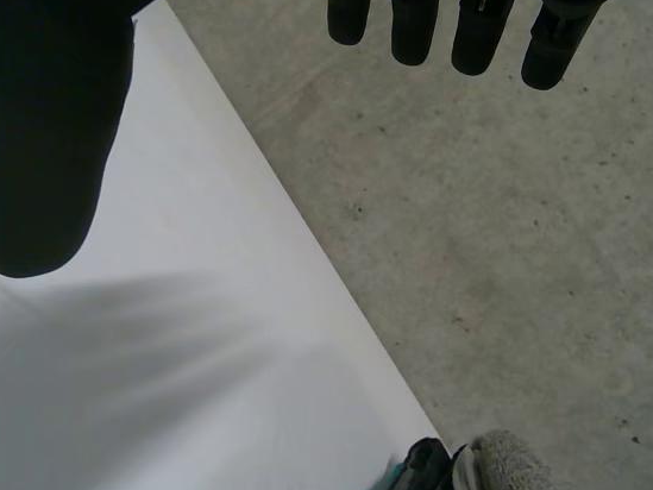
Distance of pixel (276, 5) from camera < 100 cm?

yes

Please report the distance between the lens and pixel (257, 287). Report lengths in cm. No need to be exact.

approximately 42 cm

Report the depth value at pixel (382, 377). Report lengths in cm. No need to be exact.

approximately 58 cm

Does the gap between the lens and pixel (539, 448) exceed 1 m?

no

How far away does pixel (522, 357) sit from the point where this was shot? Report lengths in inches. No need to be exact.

approximately 24 in

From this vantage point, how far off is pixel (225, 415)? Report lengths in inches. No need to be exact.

approximately 11 in

